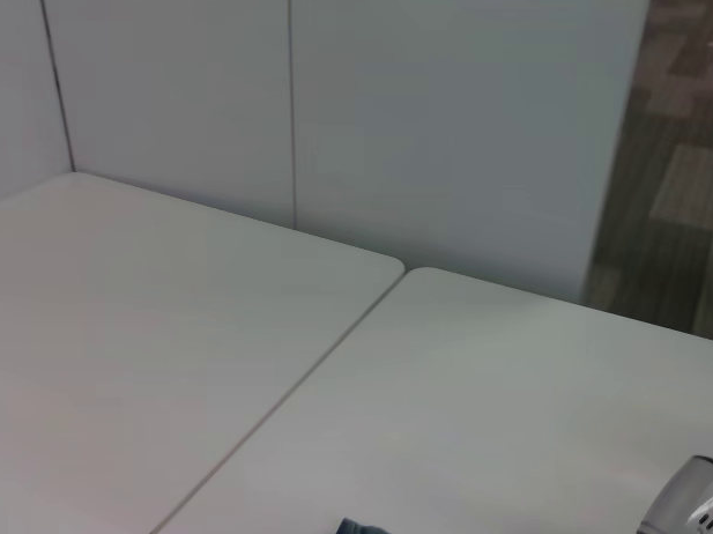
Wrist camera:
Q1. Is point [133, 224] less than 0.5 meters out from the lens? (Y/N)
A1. N

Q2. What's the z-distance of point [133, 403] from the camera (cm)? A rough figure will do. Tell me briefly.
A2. The camera is separated from point [133, 403] by 65 centimeters.

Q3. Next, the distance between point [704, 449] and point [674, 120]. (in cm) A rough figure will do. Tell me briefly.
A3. Going straight from point [704, 449] to point [674, 120] covers 342 centimeters.

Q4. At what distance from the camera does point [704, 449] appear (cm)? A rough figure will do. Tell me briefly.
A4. From the lens, point [704, 449] is about 61 centimeters away.

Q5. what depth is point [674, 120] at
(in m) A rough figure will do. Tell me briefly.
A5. Looking through the camera, point [674, 120] is about 3.64 meters away.

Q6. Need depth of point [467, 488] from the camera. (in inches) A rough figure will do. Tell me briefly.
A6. Measured from the camera, point [467, 488] is 22 inches away.

